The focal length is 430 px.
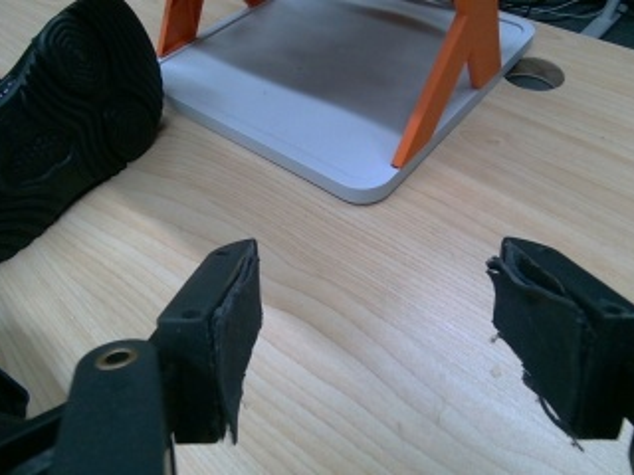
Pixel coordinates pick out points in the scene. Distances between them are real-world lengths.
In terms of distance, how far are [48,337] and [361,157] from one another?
199 millimetres

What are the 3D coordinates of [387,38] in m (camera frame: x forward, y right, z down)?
(0.364, 0.060, -0.170)

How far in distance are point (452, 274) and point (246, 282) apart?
0.165 meters

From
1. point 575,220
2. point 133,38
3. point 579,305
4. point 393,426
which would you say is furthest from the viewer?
point 133,38

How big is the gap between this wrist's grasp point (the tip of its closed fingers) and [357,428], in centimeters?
10.5

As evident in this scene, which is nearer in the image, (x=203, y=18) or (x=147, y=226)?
(x=147, y=226)

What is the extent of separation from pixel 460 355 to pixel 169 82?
11.58 inches

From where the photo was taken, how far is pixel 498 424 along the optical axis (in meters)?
0.182

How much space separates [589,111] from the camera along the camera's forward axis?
1.002ft

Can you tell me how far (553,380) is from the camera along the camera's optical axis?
7.7 cm

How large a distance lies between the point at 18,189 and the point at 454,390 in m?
0.256

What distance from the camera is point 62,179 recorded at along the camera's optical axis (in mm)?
267

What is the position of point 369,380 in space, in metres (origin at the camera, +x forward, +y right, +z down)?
(0.197, 0.024, 0.066)

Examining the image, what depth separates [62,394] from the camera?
0.672 feet

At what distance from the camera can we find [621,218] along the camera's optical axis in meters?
0.244

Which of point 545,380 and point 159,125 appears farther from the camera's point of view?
point 159,125

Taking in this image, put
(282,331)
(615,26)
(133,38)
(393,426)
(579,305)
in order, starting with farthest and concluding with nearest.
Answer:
(615,26)
(133,38)
(282,331)
(393,426)
(579,305)

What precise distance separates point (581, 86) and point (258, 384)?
0.325 meters

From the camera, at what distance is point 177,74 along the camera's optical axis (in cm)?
35.0

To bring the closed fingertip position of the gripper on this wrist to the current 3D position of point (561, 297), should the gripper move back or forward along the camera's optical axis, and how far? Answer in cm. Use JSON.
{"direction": "back", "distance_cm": 3.7}

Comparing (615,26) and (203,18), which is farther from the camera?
(615,26)

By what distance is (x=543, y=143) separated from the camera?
0.288 m

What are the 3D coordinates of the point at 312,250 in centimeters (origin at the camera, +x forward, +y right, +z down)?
(24.6, -0.2, 0.7)

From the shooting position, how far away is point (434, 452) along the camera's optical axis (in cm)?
17.7

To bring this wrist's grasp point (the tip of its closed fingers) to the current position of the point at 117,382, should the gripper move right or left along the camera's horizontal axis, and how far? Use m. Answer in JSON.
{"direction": "left", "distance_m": 0.043}

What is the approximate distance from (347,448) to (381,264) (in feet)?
0.314

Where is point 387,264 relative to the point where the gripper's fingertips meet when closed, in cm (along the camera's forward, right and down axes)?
(12.5, 2.4, 0.6)
